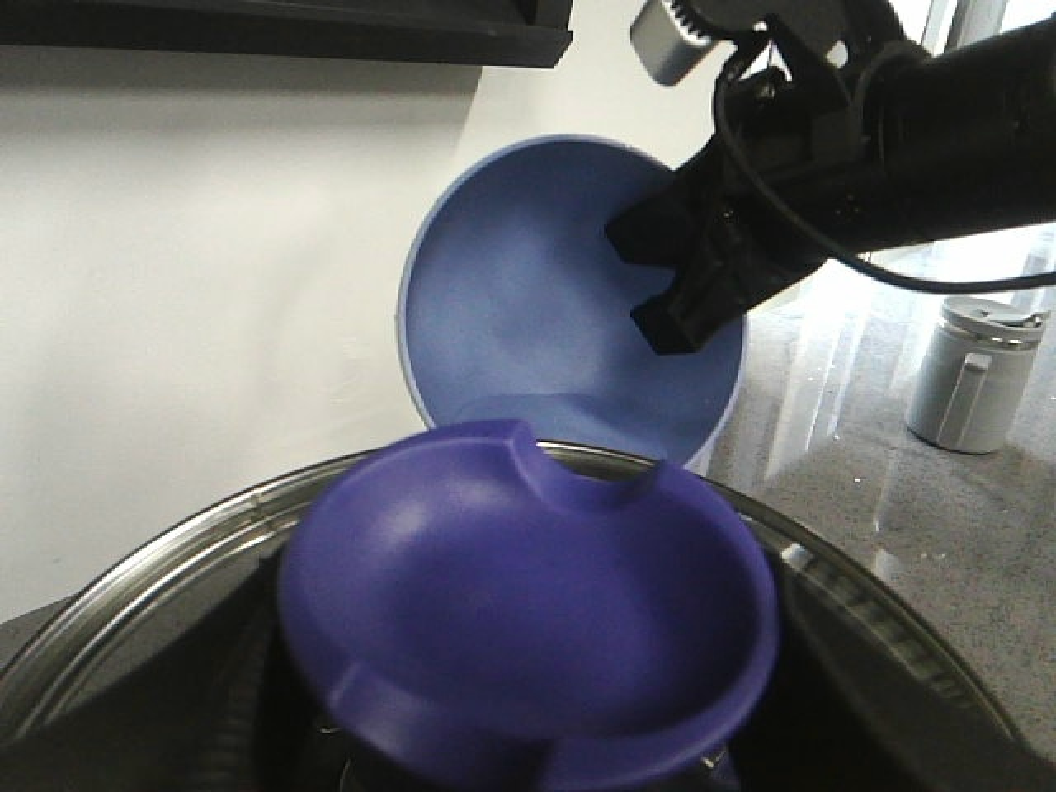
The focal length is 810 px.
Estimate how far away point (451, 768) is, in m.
0.081
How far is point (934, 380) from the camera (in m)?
0.730
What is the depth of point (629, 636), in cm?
10.2
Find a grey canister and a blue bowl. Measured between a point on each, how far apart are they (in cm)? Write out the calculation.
Grey canister: pixel (977, 363), depth ≈ 69.5 cm
Blue bowl: pixel (518, 296), depth ≈ 36.6 cm
Difference in the image plane ≈ 38.6 cm
Depth difference = 69.5 − 36.6 = 32.9 cm
Total distance = √(difference in the image plane² + depth difference²) = √(38.6² + 32.9²) = 50.7 cm
